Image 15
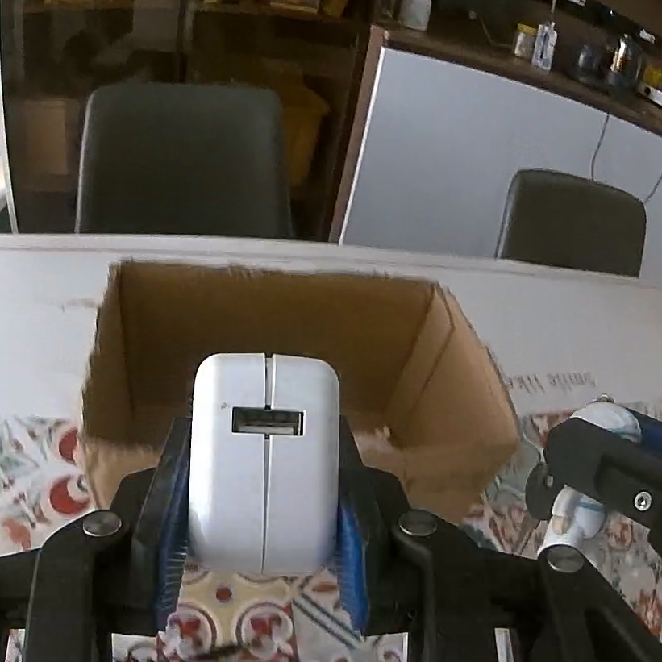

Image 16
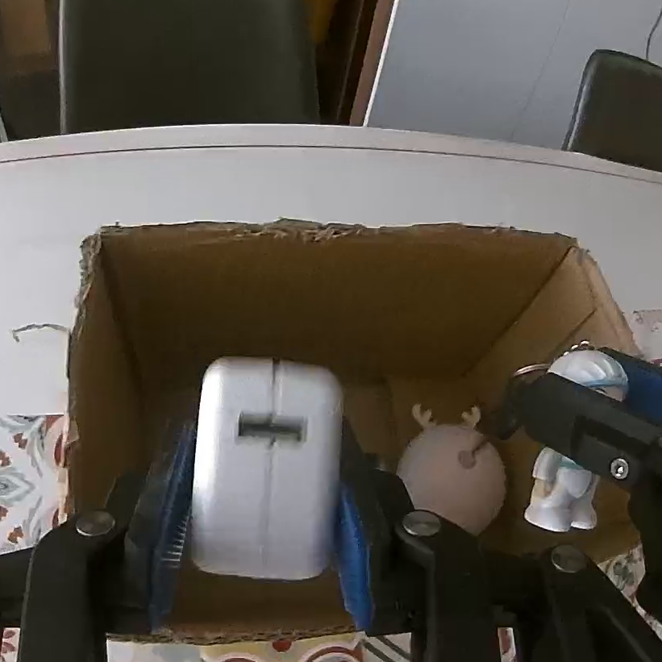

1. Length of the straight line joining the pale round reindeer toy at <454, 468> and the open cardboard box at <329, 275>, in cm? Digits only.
13.3
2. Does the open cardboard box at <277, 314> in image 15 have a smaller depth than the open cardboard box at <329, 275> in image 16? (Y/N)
N
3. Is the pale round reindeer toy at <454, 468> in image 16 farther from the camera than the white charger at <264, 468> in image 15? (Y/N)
Y
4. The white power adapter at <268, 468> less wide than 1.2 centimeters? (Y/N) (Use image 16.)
N
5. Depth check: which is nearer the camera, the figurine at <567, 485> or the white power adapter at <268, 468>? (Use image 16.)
white power adapter
